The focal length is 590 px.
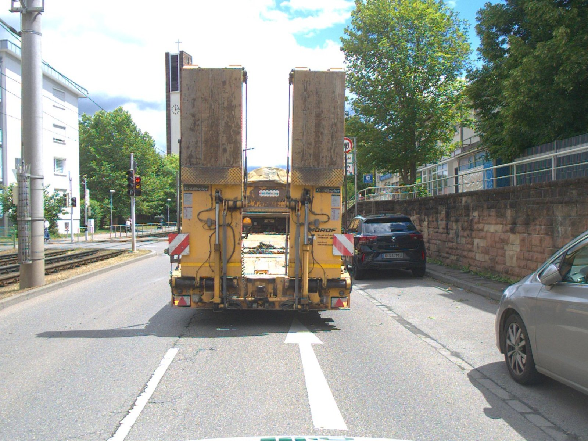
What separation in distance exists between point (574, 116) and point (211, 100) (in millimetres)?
11450

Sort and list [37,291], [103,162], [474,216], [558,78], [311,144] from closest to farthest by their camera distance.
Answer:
[311,144] → [37,291] → [474,216] → [558,78] → [103,162]

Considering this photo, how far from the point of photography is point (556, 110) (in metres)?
15.6

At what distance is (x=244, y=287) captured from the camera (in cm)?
822

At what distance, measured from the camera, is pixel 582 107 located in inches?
638

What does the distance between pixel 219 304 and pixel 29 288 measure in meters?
6.22

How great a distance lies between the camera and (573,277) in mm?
4742

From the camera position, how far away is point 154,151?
69.1 metres

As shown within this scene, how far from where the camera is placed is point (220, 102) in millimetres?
8016

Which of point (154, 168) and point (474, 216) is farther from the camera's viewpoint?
point (154, 168)

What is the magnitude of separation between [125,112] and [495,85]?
5335cm

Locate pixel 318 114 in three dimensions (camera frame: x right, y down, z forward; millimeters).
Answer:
(341, -1380, 8144)

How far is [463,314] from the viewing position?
9238mm

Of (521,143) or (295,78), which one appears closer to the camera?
(295,78)

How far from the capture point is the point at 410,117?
23.9 m

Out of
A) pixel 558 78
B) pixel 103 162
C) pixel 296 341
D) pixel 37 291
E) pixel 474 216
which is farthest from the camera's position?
pixel 103 162

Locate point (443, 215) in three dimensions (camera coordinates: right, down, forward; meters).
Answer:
(4.07, -0.13, 16.34)

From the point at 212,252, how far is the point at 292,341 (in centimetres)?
167

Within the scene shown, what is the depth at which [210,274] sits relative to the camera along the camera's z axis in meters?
8.22

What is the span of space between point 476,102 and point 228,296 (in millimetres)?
14782

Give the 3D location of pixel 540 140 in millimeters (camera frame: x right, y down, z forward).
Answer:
(6984, -2154, 17046)

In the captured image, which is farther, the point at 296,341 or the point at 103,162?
the point at 103,162

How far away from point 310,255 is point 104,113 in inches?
2393
